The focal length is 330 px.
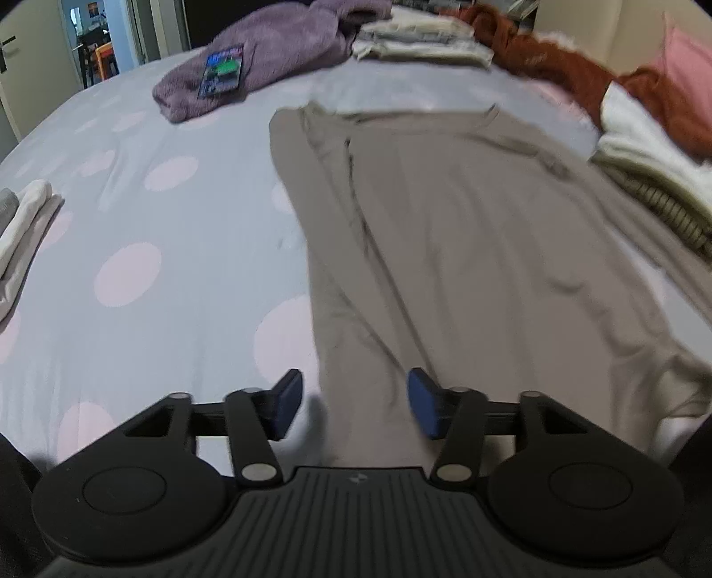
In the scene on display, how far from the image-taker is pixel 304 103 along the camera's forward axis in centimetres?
43.2

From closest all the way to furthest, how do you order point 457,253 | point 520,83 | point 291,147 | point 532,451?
point 532,451
point 457,253
point 291,147
point 520,83

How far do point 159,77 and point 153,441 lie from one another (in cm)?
95.9

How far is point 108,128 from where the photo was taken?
17.41 inches

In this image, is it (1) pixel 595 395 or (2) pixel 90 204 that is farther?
(2) pixel 90 204

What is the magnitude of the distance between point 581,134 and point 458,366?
0.543 meters

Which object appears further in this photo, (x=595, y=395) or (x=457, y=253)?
(x=457, y=253)

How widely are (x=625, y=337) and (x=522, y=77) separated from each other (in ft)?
2.298

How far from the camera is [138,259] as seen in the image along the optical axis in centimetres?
24.9

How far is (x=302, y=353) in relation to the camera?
0.675ft

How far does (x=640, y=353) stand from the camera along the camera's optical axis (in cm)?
20.0

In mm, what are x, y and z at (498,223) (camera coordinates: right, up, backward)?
(123, 65, -273)

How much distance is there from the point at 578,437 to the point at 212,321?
0.724 ft

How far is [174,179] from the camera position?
0.319m

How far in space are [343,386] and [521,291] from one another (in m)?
0.150

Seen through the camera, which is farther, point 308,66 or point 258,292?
point 308,66

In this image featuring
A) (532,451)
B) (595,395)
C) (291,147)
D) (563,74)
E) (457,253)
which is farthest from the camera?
(563,74)

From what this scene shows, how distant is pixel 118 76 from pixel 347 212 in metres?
1.245

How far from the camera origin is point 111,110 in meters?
0.510

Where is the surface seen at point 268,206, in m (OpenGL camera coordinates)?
(-0.083, 0.082, -0.288)

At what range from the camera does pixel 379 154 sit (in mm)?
330

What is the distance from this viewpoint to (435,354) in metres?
0.204

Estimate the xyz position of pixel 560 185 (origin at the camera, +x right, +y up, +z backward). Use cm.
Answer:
(22.7, 12.6, -31.1)
